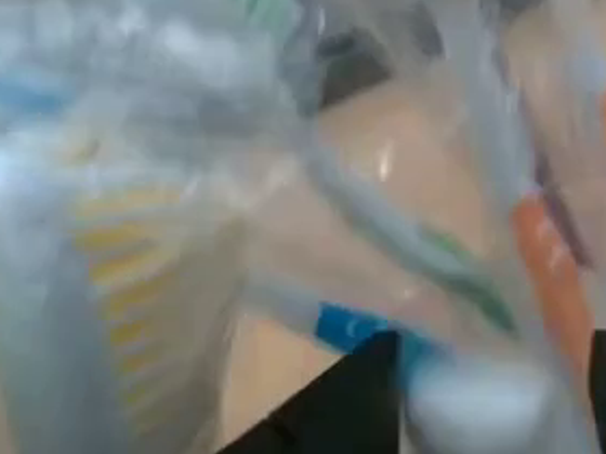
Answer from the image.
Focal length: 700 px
| the spot at (602, 29) depth beyond the spot at (304, 405) | 221 mm |
| proximity winner the spot at (360, 100) vs the spot at (381, 364) | the spot at (381, 364) |
| the spot at (321, 91) z distance from camera | 315 mm |
| estimated 3D distance, the spot at (390, 355) to the spot at (360, 100) | 232 mm |
| depth of the spot at (301, 353) | 238 mm |
| the spot at (390, 355) z-depth | 95 mm |
